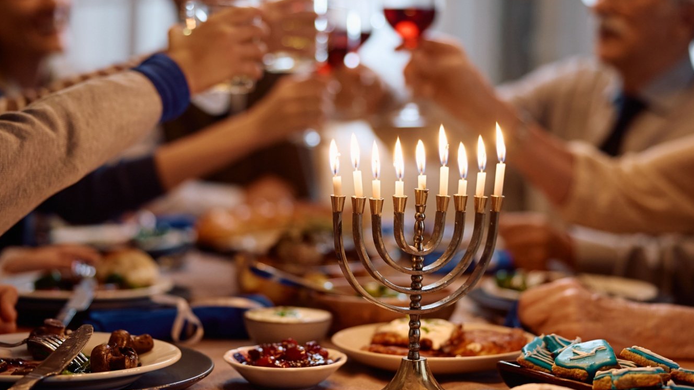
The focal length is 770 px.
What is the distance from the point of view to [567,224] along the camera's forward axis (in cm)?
345

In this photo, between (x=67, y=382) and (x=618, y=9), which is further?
(x=618, y=9)

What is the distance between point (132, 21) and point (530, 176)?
176 inches

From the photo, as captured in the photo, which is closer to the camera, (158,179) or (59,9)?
(158,179)

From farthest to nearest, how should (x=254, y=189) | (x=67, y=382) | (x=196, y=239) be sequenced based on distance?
(x=254, y=189) → (x=196, y=239) → (x=67, y=382)

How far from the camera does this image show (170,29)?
4.46 ft

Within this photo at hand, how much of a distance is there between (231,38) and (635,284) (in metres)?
1.12

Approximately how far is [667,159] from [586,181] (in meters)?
0.23

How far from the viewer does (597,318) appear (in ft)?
4.05

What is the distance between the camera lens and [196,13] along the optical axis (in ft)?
4.61

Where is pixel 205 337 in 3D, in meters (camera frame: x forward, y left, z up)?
(1.36, 0.25, -0.25)

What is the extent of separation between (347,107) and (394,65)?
8.08 ft

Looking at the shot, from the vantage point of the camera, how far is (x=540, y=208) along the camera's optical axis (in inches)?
156

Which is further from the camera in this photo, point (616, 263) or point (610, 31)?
point (610, 31)

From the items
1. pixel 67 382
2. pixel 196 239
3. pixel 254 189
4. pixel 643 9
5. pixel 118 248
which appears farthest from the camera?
pixel 254 189

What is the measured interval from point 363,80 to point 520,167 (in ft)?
1.77

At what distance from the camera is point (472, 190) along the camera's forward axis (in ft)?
15.2

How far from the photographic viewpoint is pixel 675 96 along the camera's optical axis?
296 cm

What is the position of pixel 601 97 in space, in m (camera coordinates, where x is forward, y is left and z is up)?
(3.32, -1.11, 0.42)

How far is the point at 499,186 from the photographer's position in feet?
3.13

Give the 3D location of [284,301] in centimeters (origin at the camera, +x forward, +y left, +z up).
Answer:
(151, 12, -21)

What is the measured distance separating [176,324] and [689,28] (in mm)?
2597

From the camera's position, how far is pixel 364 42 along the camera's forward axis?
2046mm
